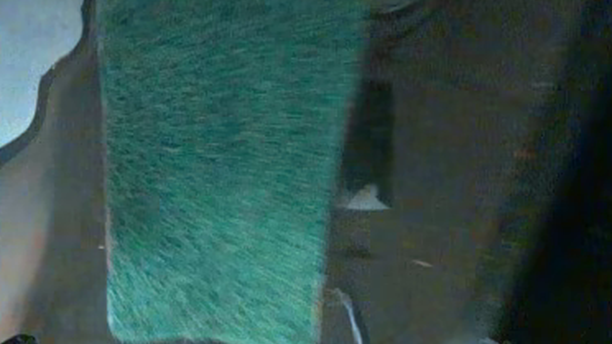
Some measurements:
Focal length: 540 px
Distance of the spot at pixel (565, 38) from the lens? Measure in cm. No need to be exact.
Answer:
Roughly 14 cm
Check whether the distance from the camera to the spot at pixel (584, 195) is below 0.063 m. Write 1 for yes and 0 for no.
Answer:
0
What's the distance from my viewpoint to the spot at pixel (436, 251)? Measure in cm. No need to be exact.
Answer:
Roughly 16 cm
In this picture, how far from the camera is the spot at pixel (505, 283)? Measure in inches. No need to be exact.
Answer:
Roughly 7 in
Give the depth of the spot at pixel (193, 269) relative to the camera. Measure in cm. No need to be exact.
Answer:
Roughly 13 cm
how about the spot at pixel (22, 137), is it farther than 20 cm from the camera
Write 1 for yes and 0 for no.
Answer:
0
